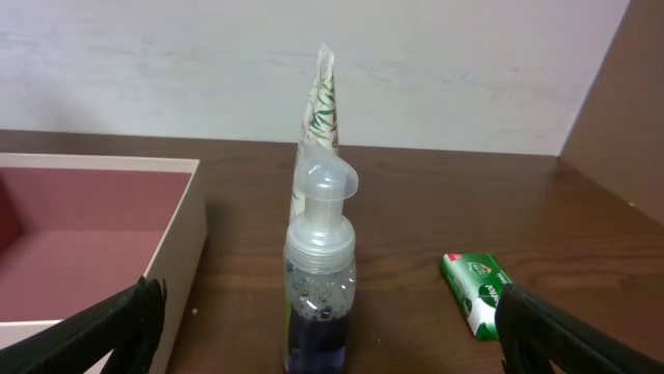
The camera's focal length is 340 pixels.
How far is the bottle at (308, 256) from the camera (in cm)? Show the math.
Real size ≈ 4.1 cm
Edge pixels: (284, 256), (354, 257)
Apparent size = √((354 - 284)² + (257 - 256)²) = 70 px
Distance = focal length × real size / apparent size = 340 × 4.1 / 70 = 19.9 cm
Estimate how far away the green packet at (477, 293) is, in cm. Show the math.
Real size ≈ 5.4 cm
Edge pixels: (458, 303), (510, 278)
Apparent size = √((510 - 458)² + (303 - 278)²) = 58 px
Distance = focal length × real size / apparent size = 340 × 5.4 / 58 = 31.7 cm
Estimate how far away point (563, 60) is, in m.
0.568
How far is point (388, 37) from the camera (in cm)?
53.0
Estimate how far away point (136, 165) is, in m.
0.321
